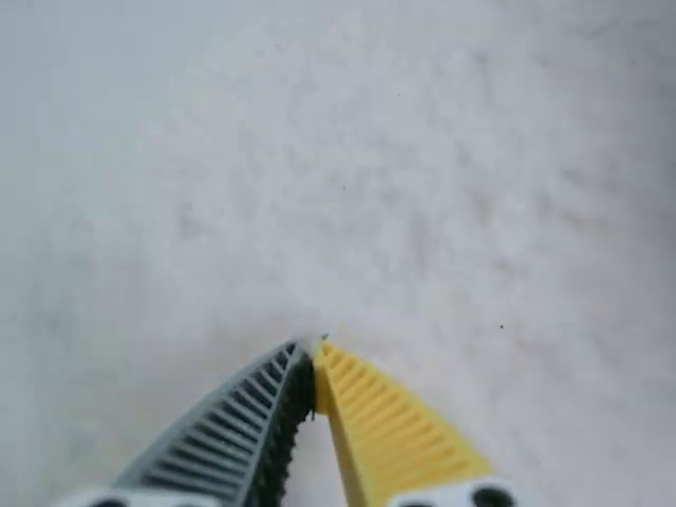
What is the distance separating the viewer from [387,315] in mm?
164

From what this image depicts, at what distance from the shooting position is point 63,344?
17.7cm

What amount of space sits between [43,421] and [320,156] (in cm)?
13.9

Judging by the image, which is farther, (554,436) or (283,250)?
(283,250)

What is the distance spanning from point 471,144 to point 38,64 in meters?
0.207

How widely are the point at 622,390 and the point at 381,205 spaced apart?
0.098 metres

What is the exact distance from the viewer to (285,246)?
0.586 feet

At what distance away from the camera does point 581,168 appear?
0.172 meters

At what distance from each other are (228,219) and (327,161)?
0.045 m

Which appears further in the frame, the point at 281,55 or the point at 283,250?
the point at 281,55

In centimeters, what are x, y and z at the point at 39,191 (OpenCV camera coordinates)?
(-12.7, -2.6, 20.3)

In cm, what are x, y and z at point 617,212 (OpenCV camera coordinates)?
(9.6, -1.4, 16.5)

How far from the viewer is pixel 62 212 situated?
0.649 feet

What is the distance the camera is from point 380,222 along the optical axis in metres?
0.176

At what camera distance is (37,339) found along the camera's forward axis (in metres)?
0.179

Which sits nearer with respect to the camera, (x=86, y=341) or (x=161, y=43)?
(x=86, y=341)

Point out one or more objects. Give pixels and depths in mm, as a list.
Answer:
- bare white table (318, 158): 190 mm

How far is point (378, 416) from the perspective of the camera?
0.312 feet
